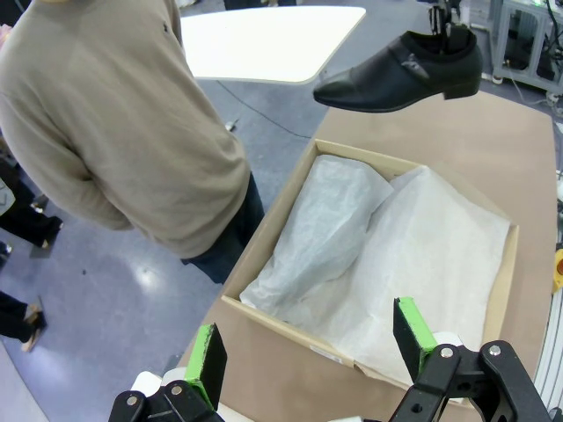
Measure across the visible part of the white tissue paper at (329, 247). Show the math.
True size: about 13.5 cm
Edge pixels: (286, 223), (353, 260)
Size in the image = sqrt((353 - 286)^2 + (260 - 223)^2) = 77 px
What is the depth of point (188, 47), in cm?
121.7
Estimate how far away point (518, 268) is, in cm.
47.2
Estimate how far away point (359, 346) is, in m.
0.375
